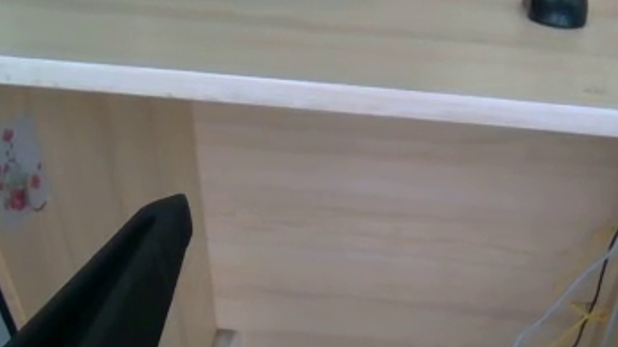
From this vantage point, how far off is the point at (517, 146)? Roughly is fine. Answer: 875 mm
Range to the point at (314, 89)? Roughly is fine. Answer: 380 mm
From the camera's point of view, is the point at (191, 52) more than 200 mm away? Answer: yes
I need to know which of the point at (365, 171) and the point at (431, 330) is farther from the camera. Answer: the point at (431, 330)
